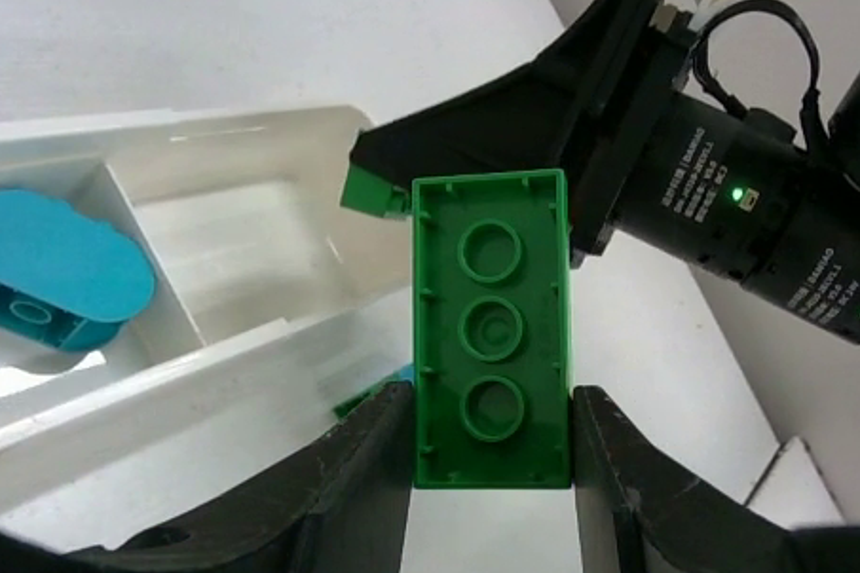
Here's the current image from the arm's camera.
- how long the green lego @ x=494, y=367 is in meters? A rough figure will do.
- 0.06 metres
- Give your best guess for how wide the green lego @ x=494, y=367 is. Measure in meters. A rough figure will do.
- 0.03 metres
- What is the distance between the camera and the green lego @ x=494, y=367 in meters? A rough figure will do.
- 0.15 metres
